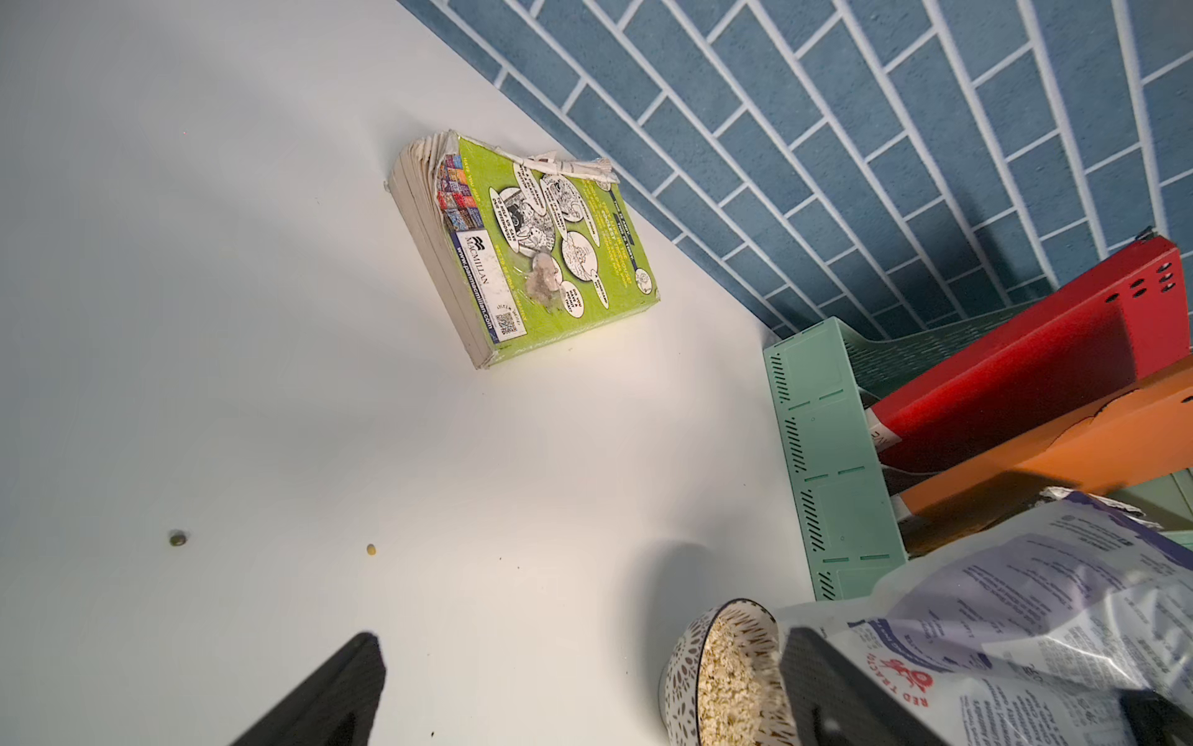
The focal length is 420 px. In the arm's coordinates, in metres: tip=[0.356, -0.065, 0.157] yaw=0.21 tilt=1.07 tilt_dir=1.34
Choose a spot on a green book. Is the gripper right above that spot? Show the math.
Green book: at (528, 242)
Where the gripper would land: (397, 627)
Offset right in the picture ≈ 0.031 m
Offset up in the picture ≈ 0.209 m
Picture right, in the arm's axes = (cos(yaw), sin(yaw)) = (cos(0.21), sin(0.21)) = (0.978, 0.208)
Picture up, in the arm's axes = (-sin(yaw), cos(yaw)) = (-0.208, 0.978)
Move = offset right × picture right + offset up × picture up = 0.031 × (0.978, 0.208) + 0.209 × (-0.208, 0.978) = (-0.013, 0.211) m
Target = tip + move = (0.356, -0.065) + (-0.013, 0.211) = (0.343, 0.146) m
Distance to move = √((-0.013)² + 0.211²) = 0.211 m
Lined up (within 0.02 m)? 0.211 ≥ 0.02, so no
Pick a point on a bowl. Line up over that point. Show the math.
Bowl: at (752, 623)
Where the gripper would land: (397, 627)
Offset right in the picture ≈ 0.210 m
Offset up in the picture ≈ 0.000 m
Picture right, in the arm's axes = (cos(yaw), sin(yaw)) = (cos(0.21), sin(0.21)) = (0.978, 0.208)
Picture up, in the arm's axes = (-sin(yaw), cos(yaw)) = (-0.208, 0.978)
Move = offset right × picture right + offset up × picture up = 0.210 × (0.978, 0.208) + 0.000 × (-0.208, 0.978) = (0.205, 0.044) m
Target = tip + move = (0.356, -0.065) + (0.205, 0.044) = (0.561, -0.021) m
Distance to move = √(0.205² + 0.044²) = 0.210 m
Lined up before the move (within 0.02 m)? 0.210 ≥ 0.02, so no
